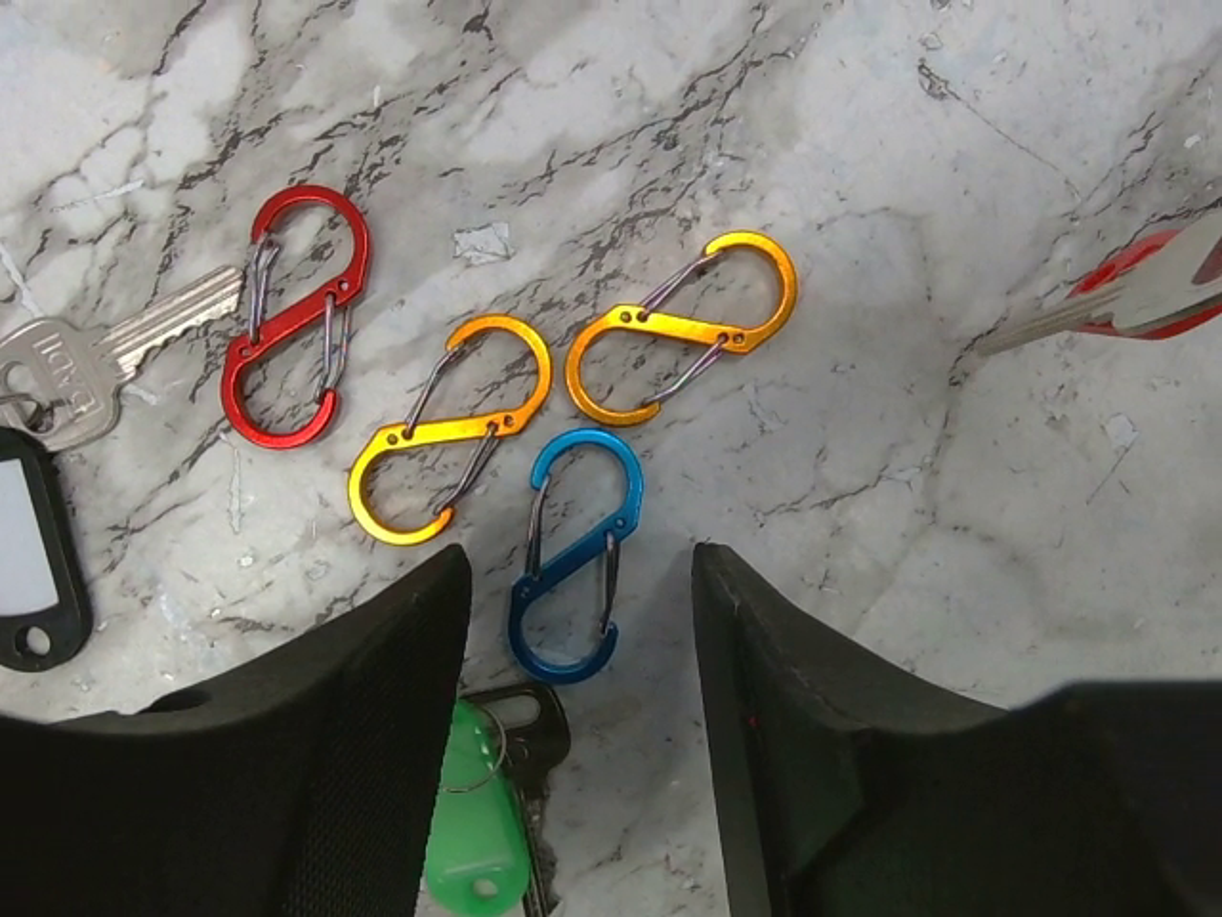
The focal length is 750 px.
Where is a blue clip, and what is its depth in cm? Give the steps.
Position in the image: (541, 577)
Endpoints: (528, 549), (617, 563)
Apparent size = √((617 - 528)² + (563 - 549)²) = 90 px
True size ≈ 1.8 cm
Distance = focal length × true size / apparent size = 750 × 1.8 / 90 = 15.0 cm
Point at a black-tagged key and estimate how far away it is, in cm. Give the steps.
Position in the image: (44, 600)
Endpoints: (45, 449), (45, 669)
Apparent size = 669 - 449 = 220 px
True size ≈ 4.3 cm
Distance = focal length × true size / apparent size = 750 × 4.3 / 220 = 14.7 cm
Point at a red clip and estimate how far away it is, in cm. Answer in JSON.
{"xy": [273, 333], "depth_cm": 14.2}
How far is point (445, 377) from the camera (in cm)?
15.0
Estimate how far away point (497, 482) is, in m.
0.152
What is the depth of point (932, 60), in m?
0.154
